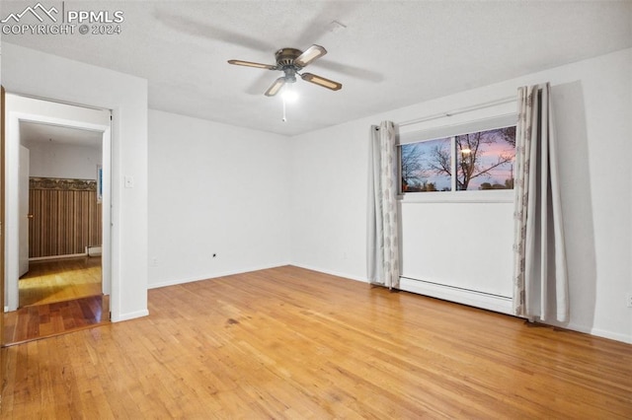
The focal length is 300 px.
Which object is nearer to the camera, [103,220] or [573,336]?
[573,336]

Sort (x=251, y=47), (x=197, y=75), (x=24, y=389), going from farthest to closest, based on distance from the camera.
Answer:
1. (x=197, y=75)
2. (x=251, y=47)
3. (x=24, y=389)

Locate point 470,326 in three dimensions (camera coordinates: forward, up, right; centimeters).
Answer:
(299, -117, 154)

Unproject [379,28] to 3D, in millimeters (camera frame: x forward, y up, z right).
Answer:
(2303, 1398, 489)

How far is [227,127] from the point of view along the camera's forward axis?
5.20 meters

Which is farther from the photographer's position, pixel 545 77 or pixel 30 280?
pixel 30 280

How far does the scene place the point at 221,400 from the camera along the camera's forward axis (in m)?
1.86

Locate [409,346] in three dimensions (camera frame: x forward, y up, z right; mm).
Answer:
(2566, -1169, 798)

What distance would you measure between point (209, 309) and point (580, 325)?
12.5 feet

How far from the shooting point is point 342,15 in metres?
2.13

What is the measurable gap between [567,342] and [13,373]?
440 cm

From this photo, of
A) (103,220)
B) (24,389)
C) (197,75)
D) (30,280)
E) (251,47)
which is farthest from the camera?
(30,280)

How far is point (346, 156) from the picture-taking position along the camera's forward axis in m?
5.09

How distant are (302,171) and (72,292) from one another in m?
4.06

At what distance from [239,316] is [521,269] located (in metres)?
2.98

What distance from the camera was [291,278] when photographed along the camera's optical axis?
4965 millimetres

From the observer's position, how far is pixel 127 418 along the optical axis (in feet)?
5.57

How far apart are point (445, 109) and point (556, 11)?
1727mm

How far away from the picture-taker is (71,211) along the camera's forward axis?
6.89 metres

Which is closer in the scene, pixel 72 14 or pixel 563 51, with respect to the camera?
pixel 72 14

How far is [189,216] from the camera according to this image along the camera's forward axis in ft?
15.7

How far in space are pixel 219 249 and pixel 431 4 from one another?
4440 millimetres

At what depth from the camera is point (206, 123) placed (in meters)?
4.94
